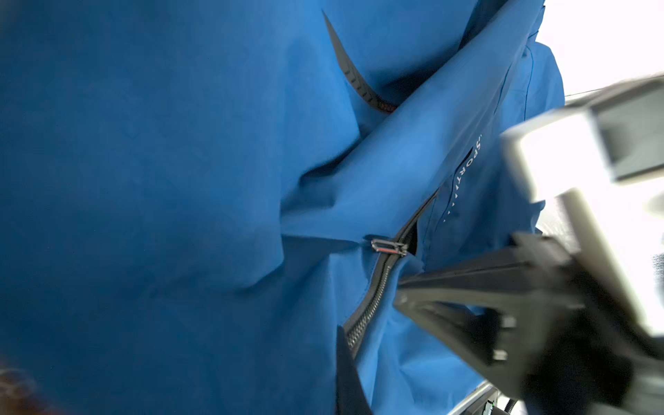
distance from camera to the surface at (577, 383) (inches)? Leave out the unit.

4.2

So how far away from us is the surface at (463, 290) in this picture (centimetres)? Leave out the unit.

12.4

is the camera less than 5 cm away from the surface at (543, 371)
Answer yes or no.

No

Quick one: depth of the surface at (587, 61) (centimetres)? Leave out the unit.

59.2

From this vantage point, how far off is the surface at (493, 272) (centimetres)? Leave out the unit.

12.5

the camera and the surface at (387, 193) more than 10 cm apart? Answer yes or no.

Yes

